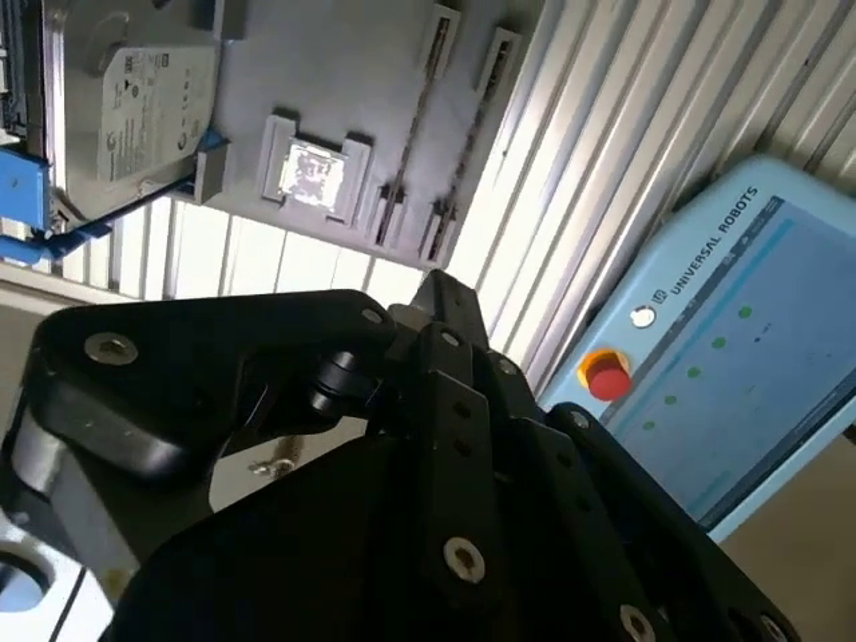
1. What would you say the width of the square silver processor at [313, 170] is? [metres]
About 0.037 meters
